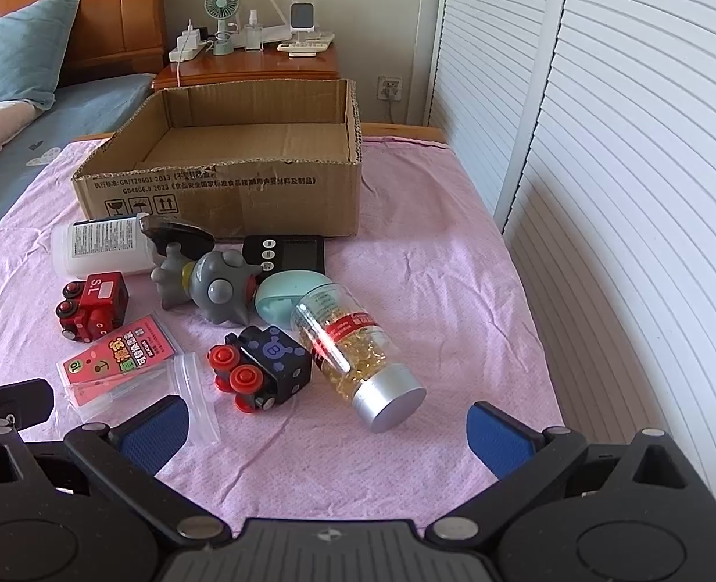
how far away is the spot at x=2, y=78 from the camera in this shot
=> 73.4 centimetres.
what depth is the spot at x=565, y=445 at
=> 7.9 centimetres.
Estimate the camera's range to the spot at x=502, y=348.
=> 29.4 centimetres.
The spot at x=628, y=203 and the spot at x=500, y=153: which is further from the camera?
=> The spot at x=500, y=153.
